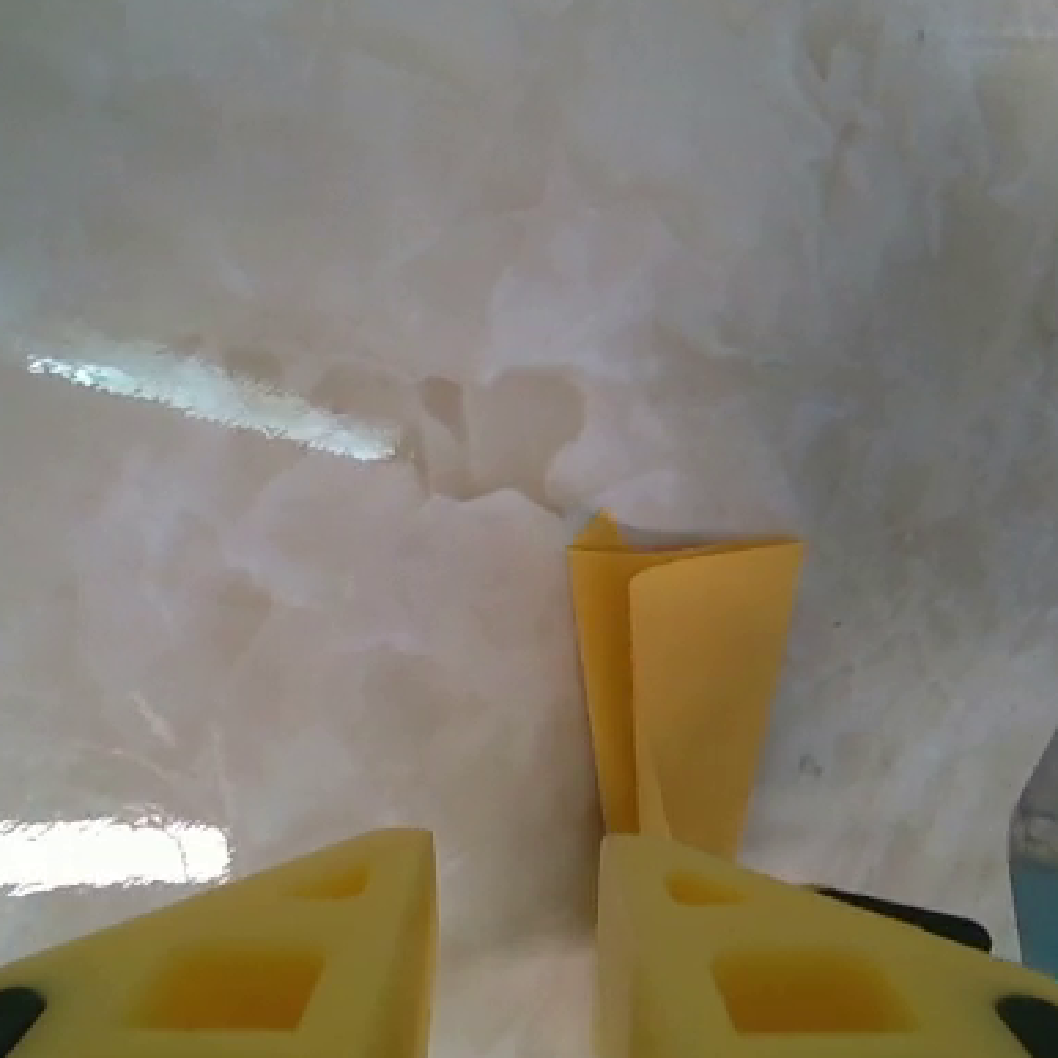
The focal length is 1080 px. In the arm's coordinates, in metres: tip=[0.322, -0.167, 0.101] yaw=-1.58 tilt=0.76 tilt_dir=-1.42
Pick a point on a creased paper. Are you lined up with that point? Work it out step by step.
Creased paper: at (689, 672)
Spot straight below the gripper: (98, 573)
Gap right in the picture ≈ 0.128 m
Gap up in the picture ≈ -0.061 m
Picture right, in the arm's axes = (cos(yaw), sin(yaw)) = (cos(-1.58), sin(-1.58)) = (-0.009, -1.000)
Picture up, in the arm's axes = (-sin(yaw), cos(yaw)) = (1.000, -0.009)
Move = gap right × picture right + gap up × picture up = 0.128 × (-0.009, -1.000) + (-0.061) × (1.000, -0.009) = (-0.062, -0.127) m
Goal = tip + move = (0.322, -0.167) + (-0.062, -0.127) = (0.260, -0.294) m
Distance to move = √((-0.062)² + (-0.127)²) = 0.141 m
Lined up (within 0.02 m)? 0.141 ≥ 0.02, so no
